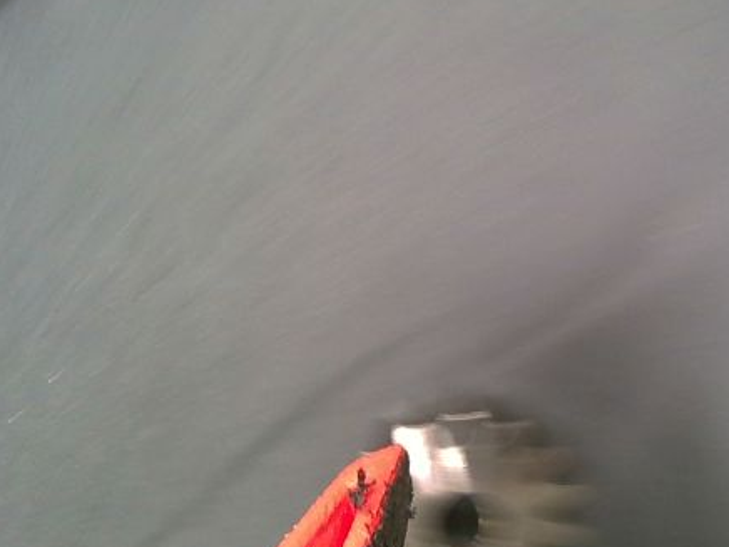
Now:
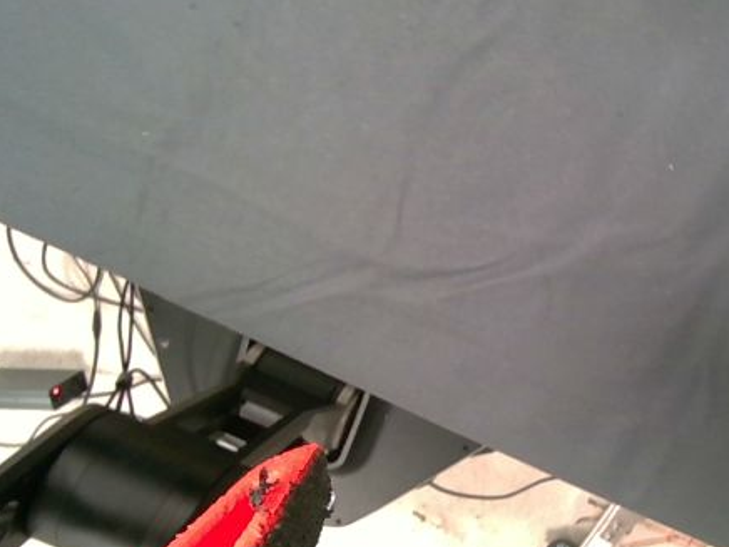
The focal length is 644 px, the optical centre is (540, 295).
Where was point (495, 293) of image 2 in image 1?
out of view
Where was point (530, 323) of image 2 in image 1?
out of view
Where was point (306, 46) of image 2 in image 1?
out of view
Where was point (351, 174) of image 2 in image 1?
out of view
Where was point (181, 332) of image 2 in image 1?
out of view
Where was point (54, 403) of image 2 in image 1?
out of view
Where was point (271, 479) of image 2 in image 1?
on the gripper
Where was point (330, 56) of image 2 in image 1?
out of view
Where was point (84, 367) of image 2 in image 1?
out of view
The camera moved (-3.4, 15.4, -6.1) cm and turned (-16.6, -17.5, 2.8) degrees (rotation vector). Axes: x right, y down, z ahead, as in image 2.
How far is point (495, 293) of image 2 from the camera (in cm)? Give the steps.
Match in image 1: out of view, so can't triangulate
Estimated depth ≈ 30.2 cm
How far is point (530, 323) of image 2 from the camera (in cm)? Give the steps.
Match in image 1: out of view, so can't triangulate
Estimated depth ≈ 30.6 cm
